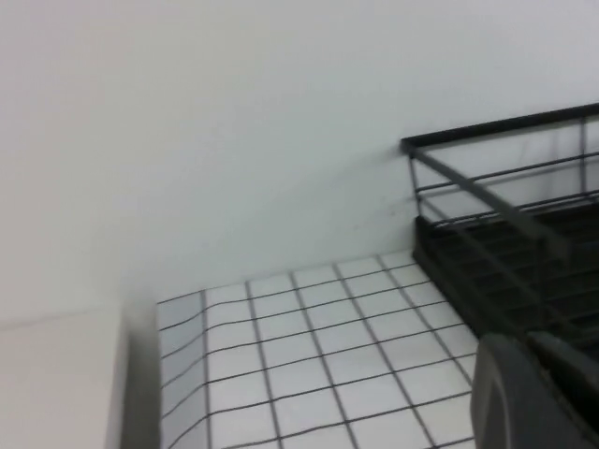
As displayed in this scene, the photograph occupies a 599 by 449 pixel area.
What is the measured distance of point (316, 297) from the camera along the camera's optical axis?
47.7cm

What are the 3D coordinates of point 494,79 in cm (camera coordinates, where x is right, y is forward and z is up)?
(16.8, 49.9, 13.2)

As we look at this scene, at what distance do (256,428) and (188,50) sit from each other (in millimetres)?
278

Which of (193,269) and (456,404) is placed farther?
(193,269)

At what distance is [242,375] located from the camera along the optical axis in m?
0.390

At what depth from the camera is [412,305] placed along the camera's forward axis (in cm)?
45.2

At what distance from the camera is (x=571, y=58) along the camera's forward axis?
511 mm

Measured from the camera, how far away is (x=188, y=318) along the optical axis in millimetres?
470

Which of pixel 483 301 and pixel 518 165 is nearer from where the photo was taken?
pixel 483 301

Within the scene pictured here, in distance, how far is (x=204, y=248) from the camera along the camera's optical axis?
492 millimetres

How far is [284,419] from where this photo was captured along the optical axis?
0.347 meters

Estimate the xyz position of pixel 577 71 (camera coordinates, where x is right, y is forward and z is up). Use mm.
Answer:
(248, 518, 143)

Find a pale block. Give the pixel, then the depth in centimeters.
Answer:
(55, 383), 40.5 centimeters

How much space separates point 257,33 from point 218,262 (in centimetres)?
19.4

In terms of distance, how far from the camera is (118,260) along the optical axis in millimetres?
479

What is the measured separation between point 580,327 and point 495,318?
62 mm

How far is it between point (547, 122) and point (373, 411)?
1.085ft

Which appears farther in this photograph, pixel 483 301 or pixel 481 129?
pixel 481 129
